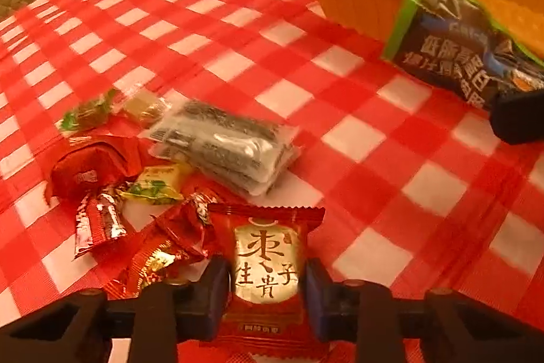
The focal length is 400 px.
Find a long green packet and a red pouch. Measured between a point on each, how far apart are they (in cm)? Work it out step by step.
Long green packet: pixel (445, 39), depth ≈ 13.0 cm
Red pouch: pixel (264, 243), depth ≈ 15.1 cm
Difference in the image plane ≈ 10.0 cm
Depth difference = 15.1 − 13.0 = 2.1 cm
Straight-line distance = √(difference in the image plane² + depth difference²) = √(10.0² + 2.1²) = 10.2 cm
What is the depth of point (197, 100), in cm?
23.8
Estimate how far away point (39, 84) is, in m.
0.315
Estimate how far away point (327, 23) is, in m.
0.307
